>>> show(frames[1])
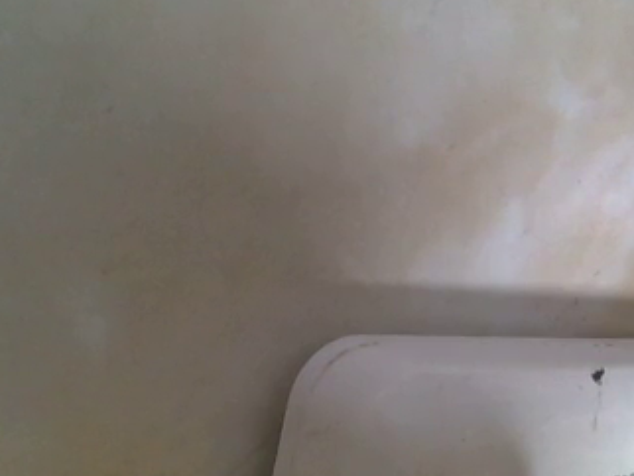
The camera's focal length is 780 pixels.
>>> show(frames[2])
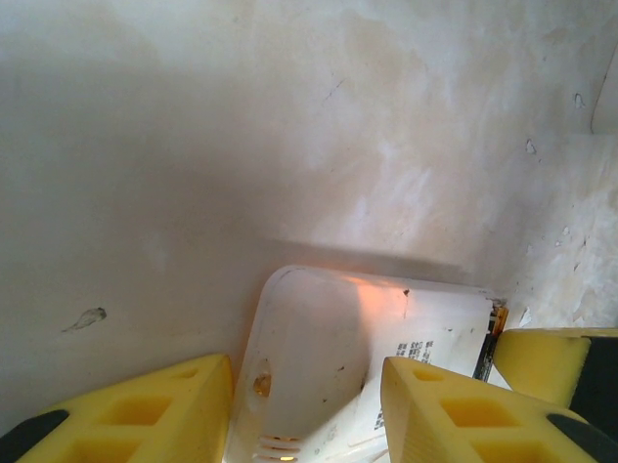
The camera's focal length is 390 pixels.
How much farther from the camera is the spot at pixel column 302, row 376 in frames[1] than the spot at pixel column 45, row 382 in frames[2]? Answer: 2.0 cm
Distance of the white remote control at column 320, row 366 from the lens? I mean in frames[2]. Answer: 8.5 cm
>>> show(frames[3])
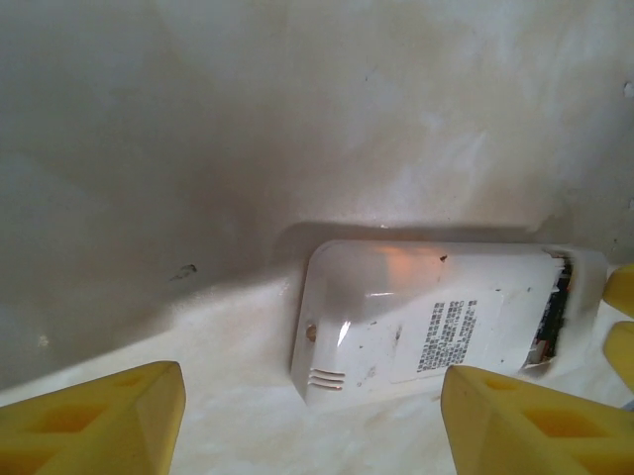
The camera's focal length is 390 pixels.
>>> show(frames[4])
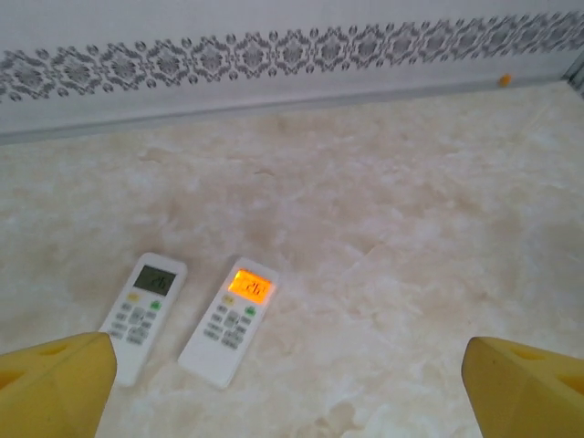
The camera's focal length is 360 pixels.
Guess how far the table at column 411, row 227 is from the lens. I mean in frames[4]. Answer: 45.8 cm
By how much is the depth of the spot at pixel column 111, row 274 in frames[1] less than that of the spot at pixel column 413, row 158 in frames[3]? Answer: 4.5 cm
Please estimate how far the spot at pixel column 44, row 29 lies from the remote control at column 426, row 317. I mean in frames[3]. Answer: 12.0 cm
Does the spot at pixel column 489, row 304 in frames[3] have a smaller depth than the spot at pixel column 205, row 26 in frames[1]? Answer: no
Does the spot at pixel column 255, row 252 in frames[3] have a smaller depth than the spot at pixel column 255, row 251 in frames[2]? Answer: no
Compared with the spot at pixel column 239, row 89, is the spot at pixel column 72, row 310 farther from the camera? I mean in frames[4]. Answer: no
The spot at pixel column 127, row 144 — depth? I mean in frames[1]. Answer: 7.5 cm
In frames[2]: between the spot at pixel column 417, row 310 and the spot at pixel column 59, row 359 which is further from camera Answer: the spot at pixel column 417, row 310
